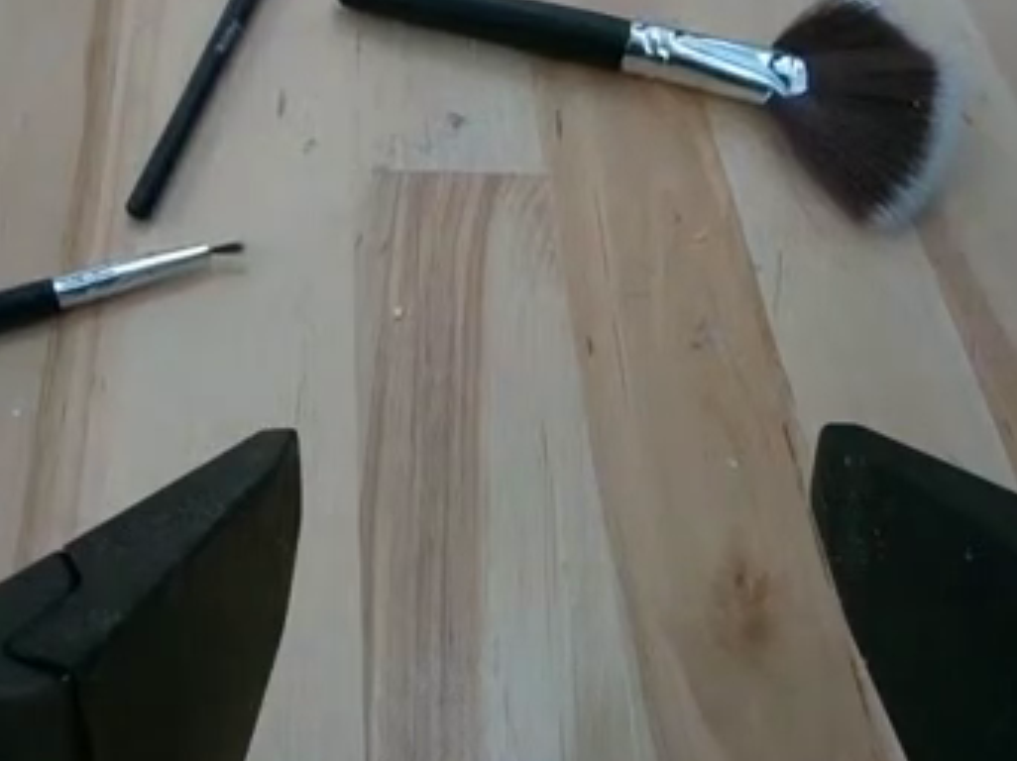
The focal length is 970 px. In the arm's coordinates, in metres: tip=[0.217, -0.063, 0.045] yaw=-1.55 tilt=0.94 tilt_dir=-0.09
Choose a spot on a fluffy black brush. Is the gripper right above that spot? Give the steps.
Fluffy black brush: pixel (851, 81)
Going straight down, the gripper lands at: (482, 610)
Offset right in the image ≈ 0.088 m
Offset up in the image ≈ 0.123 m
Image right, in the arm's axes = (cos(yaw), sin(yaw)) = (cos(-1.55), sin(-1.55)) = (0.021, -1.000)
Image up, in the arm's axes = (-sin(yaw), cos(yaw)) = (1.000, 0.021)
Move = offset right · image right + offset up · image up = 0.088 · (0.021, -1.000) + 0.123 · (1.000, 0.021) = (0.125, -0.085) m
Target = tip + move = (0.217, -0.063) + (0.125, -0.085) = (0.342, -0.148) m
Distance to move = √(0.125² + (-0.085)²) = 0.151 m
Lined up (within 0.02 m)? 0.151 ≥ 0.02, so no
